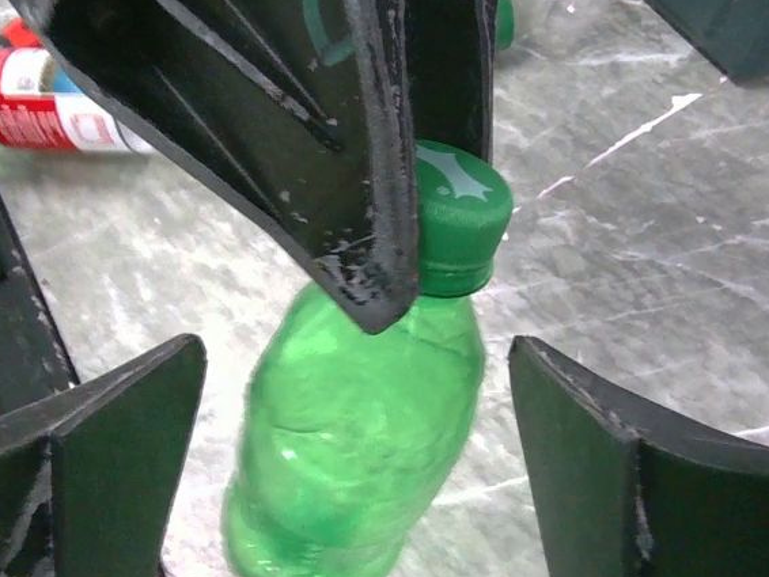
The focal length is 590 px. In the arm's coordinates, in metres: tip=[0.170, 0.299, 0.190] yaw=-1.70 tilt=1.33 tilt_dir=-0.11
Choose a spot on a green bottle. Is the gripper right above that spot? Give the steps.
Green bottle: pixel (363, 399)
Where the gripper would land: (357, 349)
Gap right in the image ≈ 0.003 m
Gap up in the image ≈ -0.019 m
Image right, in the arm's axes = (cos(yaw), sin(yaw)) = (cos(-1.70), sin(-1.70)) = (-0.129, -0.992)
Image up, in the arm's axes = (-sin(yaw), cos(yaw)) = (0.992, -0.129)
Move = gap right × image right + gap up × image up = 0.003 × (-0.129, -0.992) + (-0.019) × (0.992, -0.129) = (-0.019, -0.001) m
Goal = tip + move = (0.170, 0.299) + (-0.019, -0.001) = (0.151, 0.298) m
Length of the move = √((-0.019)² + (-0.001)²) = 0.019 m
Lined up (within 0.02 m)? 0.019 < 0.02, so yes
